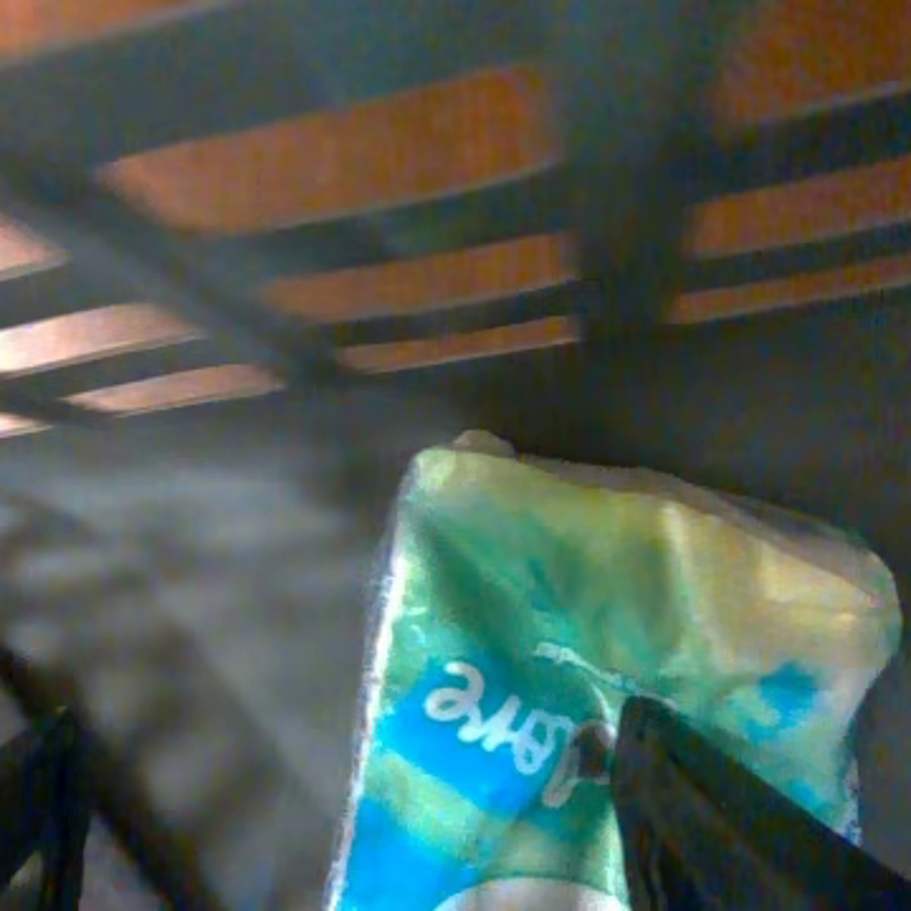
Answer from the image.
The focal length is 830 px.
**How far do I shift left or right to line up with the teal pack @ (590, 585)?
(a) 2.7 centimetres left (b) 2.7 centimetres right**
b

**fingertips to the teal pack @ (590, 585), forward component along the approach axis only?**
0.7 centimetres

